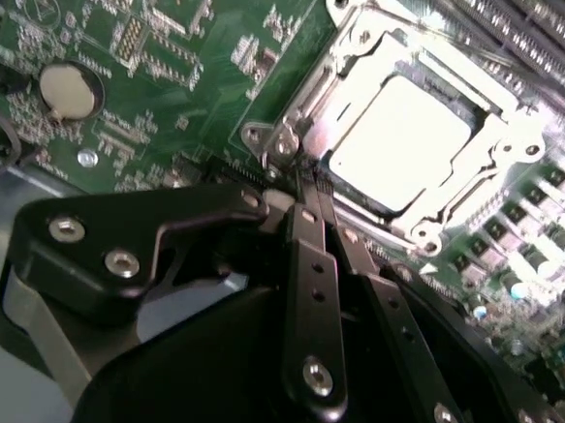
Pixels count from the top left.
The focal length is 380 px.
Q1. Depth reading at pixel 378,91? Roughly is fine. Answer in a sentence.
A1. From the viewpoint of this photo, pixel 378,91 is 135 millimetres away.

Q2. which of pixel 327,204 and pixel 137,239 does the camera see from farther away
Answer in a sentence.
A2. Comparing pixel 327,204 with pixel 137,239, the object at greater depth is pixel 327,204.

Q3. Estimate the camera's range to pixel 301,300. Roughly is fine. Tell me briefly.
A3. The scene depth at pixel 301,300 is 79 millimetres.

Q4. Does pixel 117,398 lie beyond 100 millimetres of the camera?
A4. no

